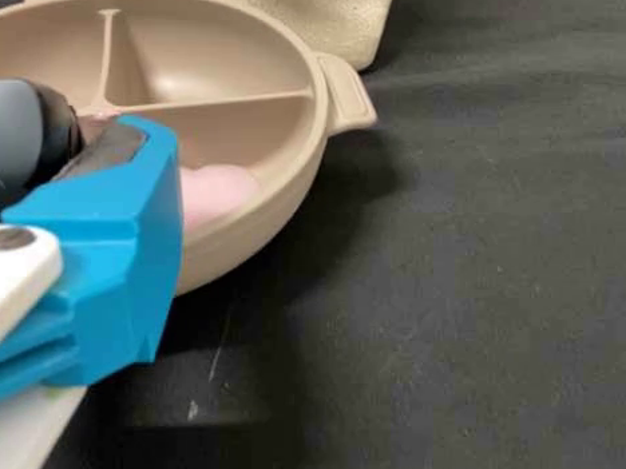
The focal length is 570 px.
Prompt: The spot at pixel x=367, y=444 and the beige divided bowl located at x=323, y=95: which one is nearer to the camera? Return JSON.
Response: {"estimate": "spot at pixel x=367, y=444"}

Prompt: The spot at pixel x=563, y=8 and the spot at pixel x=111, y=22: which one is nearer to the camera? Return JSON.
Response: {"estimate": "spot at pixel x=111, y=22"}

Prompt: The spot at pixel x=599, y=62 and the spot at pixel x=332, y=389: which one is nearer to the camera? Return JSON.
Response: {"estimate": "spot at pixel x=332, y=389"}

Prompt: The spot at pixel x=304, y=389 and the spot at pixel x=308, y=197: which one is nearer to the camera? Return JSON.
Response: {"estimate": "spot at pixel x=304, y=389"}

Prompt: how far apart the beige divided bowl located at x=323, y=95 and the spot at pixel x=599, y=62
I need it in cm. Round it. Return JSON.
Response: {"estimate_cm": 18}

